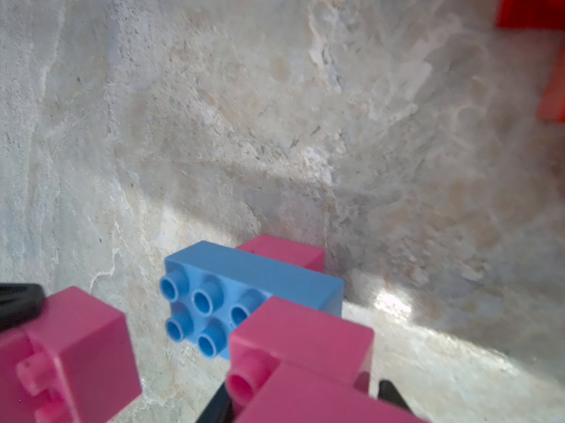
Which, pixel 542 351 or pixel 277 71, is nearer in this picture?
pixel 542 351

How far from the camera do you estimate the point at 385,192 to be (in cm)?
10.3

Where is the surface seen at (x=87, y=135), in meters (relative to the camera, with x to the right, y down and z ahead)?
(-0.114, -0.042, 0.197)

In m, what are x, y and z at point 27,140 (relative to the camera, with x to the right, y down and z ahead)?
(-0.181, -0.047, 0.242)

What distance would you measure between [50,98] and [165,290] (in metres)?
0.168

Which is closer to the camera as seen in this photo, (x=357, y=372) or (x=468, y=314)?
(x=357, y=372)

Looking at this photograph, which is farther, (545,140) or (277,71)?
(277,71)

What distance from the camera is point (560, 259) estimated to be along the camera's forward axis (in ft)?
0.257

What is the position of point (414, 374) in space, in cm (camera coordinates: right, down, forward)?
(5.1, 5.9, 11.1)

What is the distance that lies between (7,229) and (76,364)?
0.298 m

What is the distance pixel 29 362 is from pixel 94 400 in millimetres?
20

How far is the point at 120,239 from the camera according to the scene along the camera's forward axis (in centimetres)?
20.5

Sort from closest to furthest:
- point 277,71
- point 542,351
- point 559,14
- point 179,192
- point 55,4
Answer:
point 559,14
point 542,351
point 277,71
point 179,192
point 55,4

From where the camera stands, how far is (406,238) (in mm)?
102

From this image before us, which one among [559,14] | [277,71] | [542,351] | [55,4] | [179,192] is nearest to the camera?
[559,14]

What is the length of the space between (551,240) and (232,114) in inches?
4.70

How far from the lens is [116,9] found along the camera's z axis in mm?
157

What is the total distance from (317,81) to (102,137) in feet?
0.460

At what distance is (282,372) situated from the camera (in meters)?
0.063

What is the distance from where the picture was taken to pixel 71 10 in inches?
6.95

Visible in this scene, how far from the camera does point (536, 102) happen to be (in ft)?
0.245

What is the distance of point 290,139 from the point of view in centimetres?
11.9

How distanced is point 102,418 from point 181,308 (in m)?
0.036
